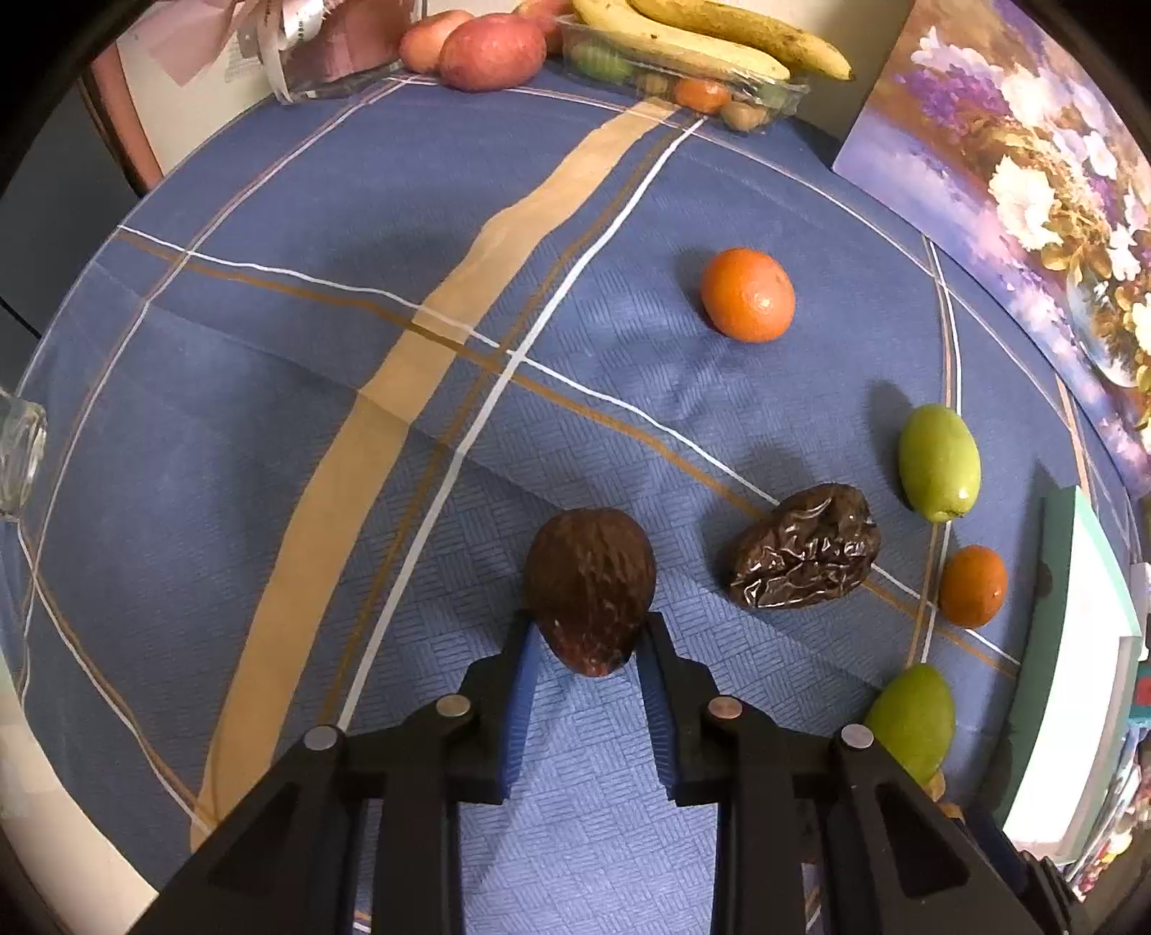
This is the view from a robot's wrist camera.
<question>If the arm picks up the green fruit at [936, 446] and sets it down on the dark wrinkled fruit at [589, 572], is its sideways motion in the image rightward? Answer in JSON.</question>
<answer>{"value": "no"}</answer>
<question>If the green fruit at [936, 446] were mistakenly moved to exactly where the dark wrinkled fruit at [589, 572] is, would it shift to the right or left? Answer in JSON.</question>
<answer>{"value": "left"}</answer>
